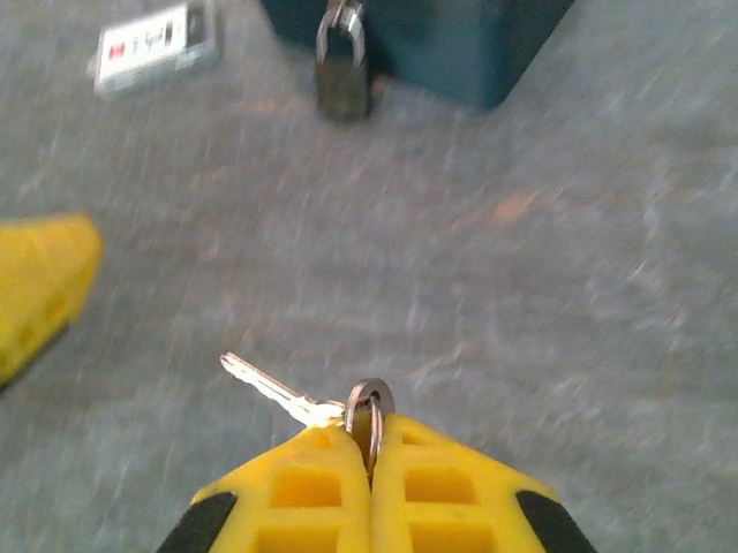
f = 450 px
the padlock at pixel (x=344, y=72) to pixel (x=262, y=470) dist (mm) = 219
pixel (x=498, y=249) / pixel (x=149, y=438) distance (mm) = 187
pixel (x=58, y=372) ↔ pixel (x=659, y=143) distance (mm) = 325
distance pixel (x=69, y=446) to pixel (x=147, y=469) (mm) = 47
less depth (the padlock at pixel (x=344, y=72) vs pixel (x=147, y=469)) = pixel (x=147, y=469)
measured depth of pixel (x=659, y=143) (mm) = 213
